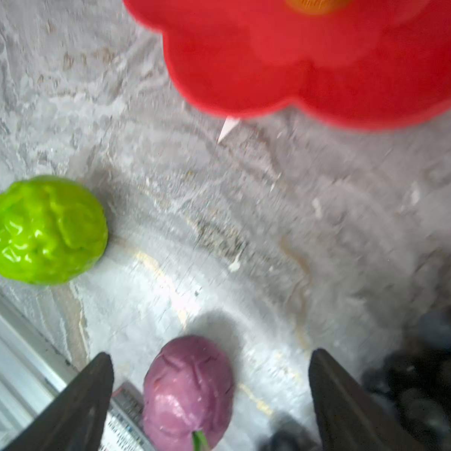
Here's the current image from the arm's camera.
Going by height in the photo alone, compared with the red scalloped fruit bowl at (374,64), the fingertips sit lower.
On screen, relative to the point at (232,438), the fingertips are higher.
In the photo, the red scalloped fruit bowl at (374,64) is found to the right of the gripper.
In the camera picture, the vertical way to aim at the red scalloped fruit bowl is up.
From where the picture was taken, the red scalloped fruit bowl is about 151 mm away.
